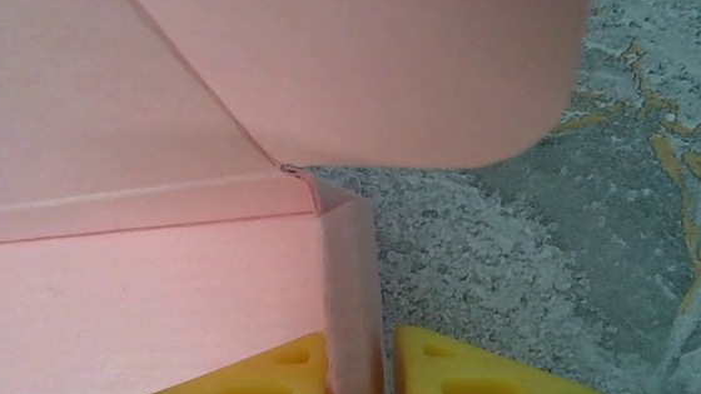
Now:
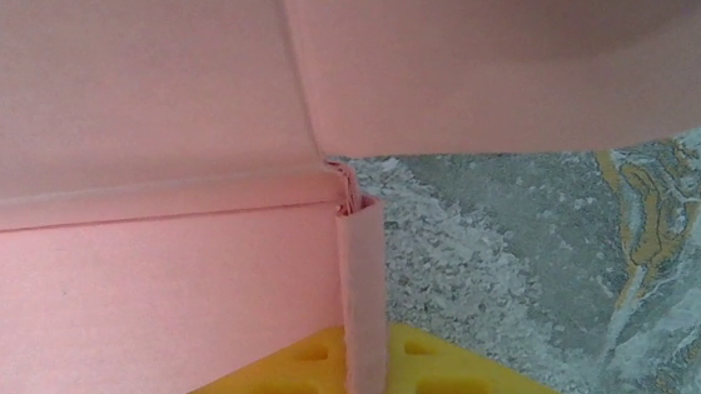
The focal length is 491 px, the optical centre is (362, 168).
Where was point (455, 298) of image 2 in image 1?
[495, 289]
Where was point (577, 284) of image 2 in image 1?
[632, 282]
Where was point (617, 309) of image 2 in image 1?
[682, 313]
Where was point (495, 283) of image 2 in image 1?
[537, 276]
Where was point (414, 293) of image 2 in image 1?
[453, 282]
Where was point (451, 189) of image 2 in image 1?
[491, 178]
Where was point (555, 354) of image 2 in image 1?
[606, 357]
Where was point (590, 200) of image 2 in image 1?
[646, 192]
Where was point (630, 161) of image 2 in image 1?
[694, 149]
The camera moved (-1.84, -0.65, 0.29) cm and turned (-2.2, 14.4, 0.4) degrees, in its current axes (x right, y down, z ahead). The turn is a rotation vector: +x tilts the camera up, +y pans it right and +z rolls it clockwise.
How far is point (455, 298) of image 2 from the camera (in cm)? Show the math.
Match in image 1: (495, 289)
Lens distortion: small
Without the rotation = (495, 289) rotated by (2.2, -14.4, -0.4) degrees = (369, 265)
Shift in x = 369 - 455 = -86 px
Pixels from centre = 369 - 362 = 7 px
Depth = (focal length · move right - pixels from centre · move ahead) / shift = (491 · (-1.84) - 7 · 0.29) / (-86) = (-903.44 - 2.03) / (-86) = -905.47 / (-86) = 10.5 cm
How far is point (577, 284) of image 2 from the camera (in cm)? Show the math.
Match in image 1: (632, 282)
Lens distortion: small
Without the rotation = (632, 282) rotated by (2.2, -14.4, -0.4) degrees = (487, 251)
Shift in x = 487 - 577 = -90 px
Pixels from centre = 487 - 362 = 125 px
Depth = (focal length · move right - pixels from centre · move ahead) / shift = (491 · (-1.84) - 125 · 0.29) / (-90) = (-903.44 - 36.25) / (-90) = -939.69 / (-90) = 10.4 cm
